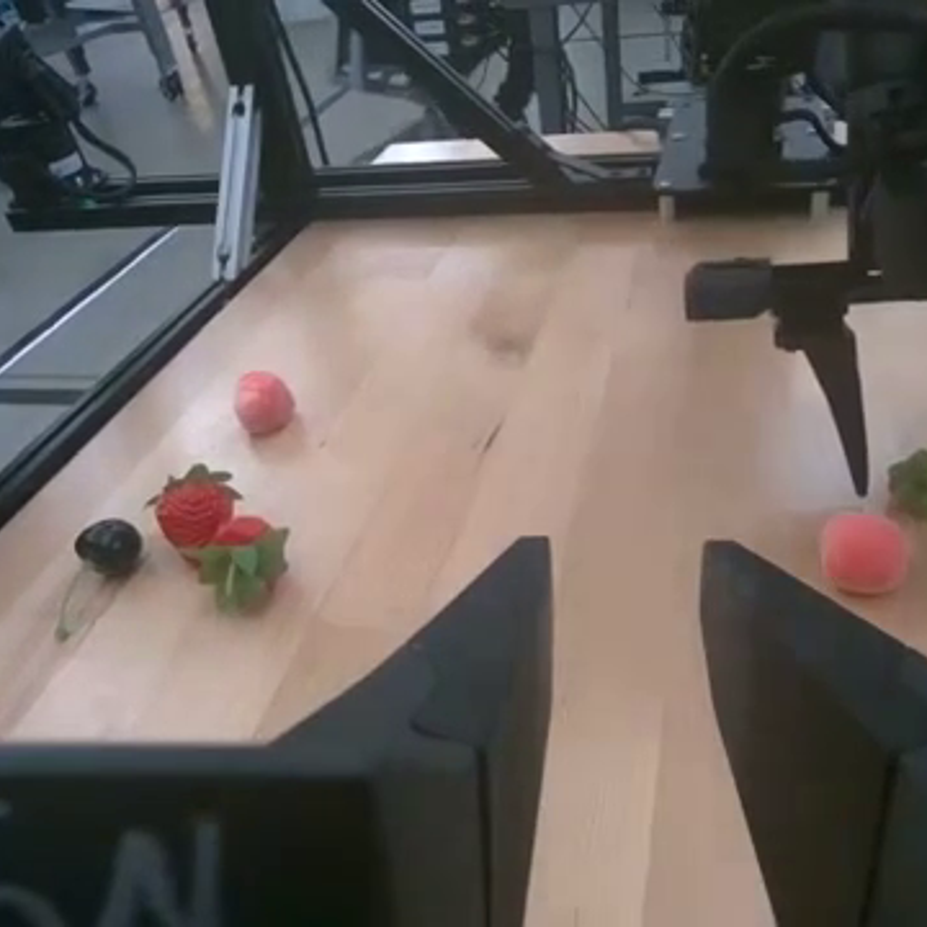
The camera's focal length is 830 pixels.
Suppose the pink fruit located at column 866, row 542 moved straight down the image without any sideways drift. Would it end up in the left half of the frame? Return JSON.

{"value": "no"}

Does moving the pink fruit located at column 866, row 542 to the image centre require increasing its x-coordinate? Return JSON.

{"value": "no"}

